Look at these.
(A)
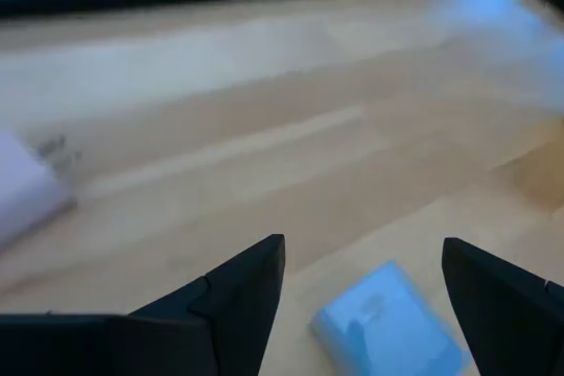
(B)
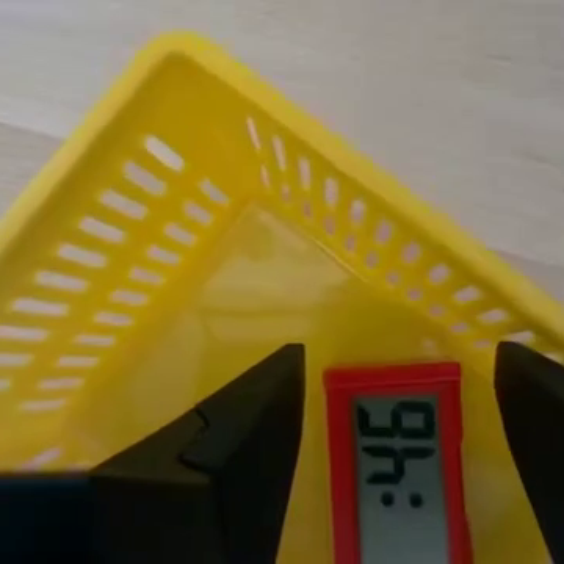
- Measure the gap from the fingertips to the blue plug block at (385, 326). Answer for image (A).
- 5.3 cm.
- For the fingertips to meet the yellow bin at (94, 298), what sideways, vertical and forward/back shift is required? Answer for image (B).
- Left by 7.6 cm; up by 0.7 cm; forward by 2.1 cm.
